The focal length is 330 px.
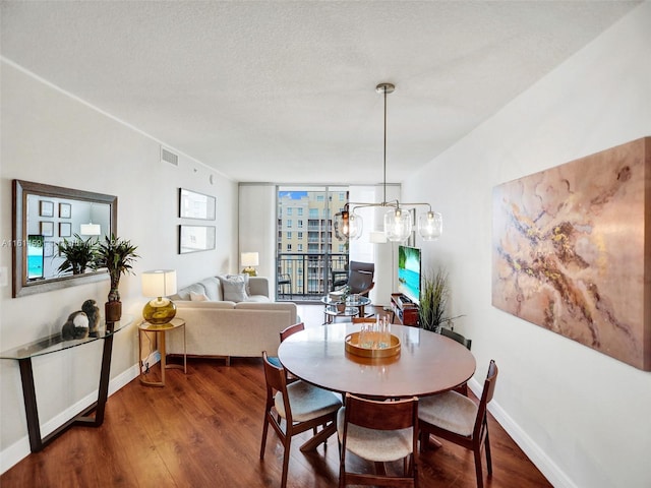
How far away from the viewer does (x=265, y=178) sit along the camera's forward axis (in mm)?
6430

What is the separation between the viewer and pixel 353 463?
7.26 ft

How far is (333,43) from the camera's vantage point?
185 cm

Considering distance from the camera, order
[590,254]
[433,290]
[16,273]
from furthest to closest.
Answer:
[433,290], [16,273], [590,254]

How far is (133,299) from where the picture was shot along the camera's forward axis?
3.46m

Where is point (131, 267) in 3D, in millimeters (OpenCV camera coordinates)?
(-1891, 233, 3199)

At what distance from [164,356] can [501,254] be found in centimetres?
336

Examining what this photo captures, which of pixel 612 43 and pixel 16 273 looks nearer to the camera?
pixel 612 43

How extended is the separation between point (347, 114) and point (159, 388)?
3.23 meters

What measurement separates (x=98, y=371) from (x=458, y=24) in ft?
12.5

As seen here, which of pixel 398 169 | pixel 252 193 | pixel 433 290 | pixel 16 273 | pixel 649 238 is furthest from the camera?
pixel 252 193

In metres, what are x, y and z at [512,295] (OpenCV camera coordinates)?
(1.44, 0.40, 2.54)

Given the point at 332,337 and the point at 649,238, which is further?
the point at 332,337

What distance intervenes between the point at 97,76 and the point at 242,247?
4941 mm

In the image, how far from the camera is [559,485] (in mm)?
1986

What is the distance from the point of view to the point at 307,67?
213cm

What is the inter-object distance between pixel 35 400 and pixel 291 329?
181 cm

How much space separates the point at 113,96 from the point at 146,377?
9.11ft

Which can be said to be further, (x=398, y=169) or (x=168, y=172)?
(x=398, y=169)

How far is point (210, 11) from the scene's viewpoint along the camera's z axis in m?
1.60

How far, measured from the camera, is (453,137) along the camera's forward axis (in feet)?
12.0

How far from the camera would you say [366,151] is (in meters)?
4.34

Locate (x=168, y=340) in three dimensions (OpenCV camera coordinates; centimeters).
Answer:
(-184, 113, 385)
